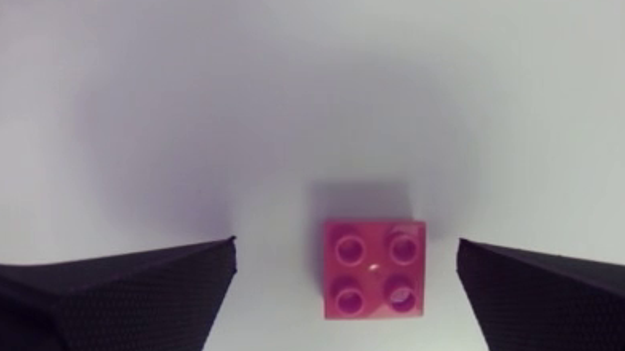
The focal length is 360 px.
What gripper opening do I need for the red duplo brick, in centimeters?

Measured across, the red duplo brick comes to 3.1 centimeters.

